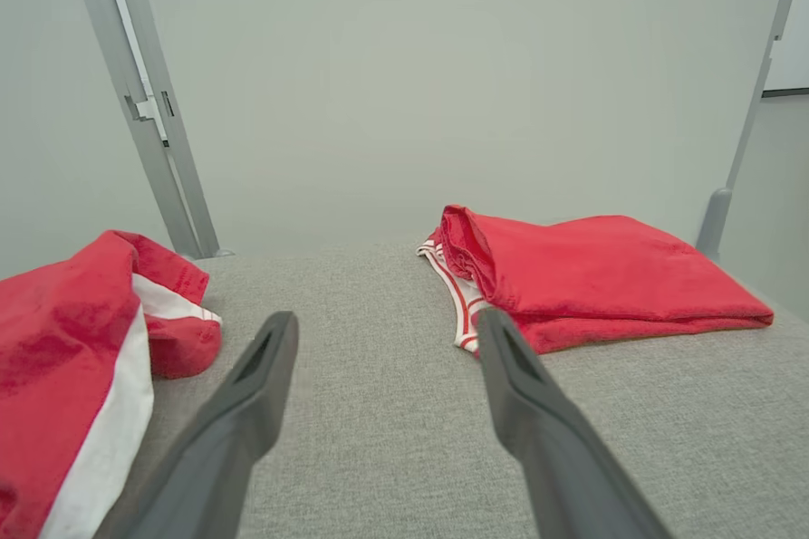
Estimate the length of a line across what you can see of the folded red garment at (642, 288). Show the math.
Actual size ≈ 21.0 cm
Edges: (456, 276), (753, 296)
Size in pixels = √((753 − 456)² + (296 − 276)²) = 298 px
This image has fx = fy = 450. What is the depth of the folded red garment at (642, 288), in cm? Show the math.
Depth = focal length × actual size / size in pixels = 450 × 21.0 / 298 = 31.7 cm
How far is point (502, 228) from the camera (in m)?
0.369
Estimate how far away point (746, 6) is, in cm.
68.2
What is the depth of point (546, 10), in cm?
65.8
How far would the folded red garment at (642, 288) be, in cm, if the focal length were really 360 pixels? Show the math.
Depth = focal length × actual size / size in pixels = 360 × 21.0 / 298 = 25.4 cm
